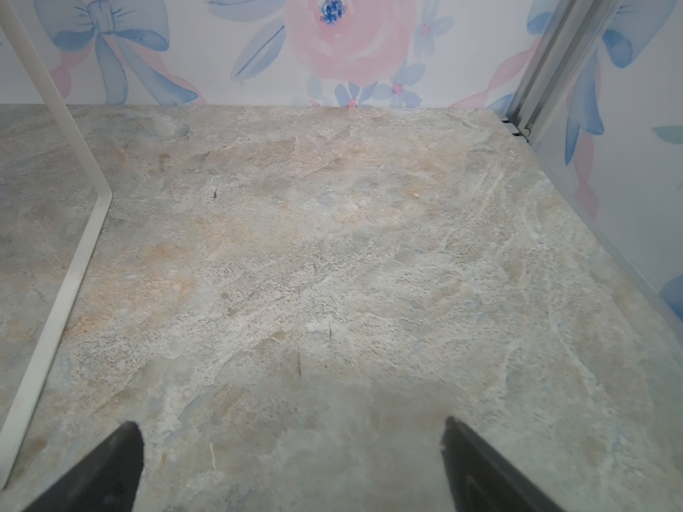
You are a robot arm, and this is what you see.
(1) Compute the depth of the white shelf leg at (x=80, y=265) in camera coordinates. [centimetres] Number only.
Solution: 20
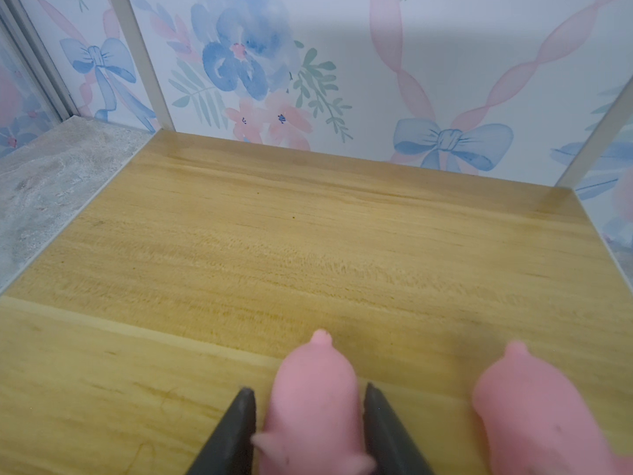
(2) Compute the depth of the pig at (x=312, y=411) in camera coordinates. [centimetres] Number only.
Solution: 8
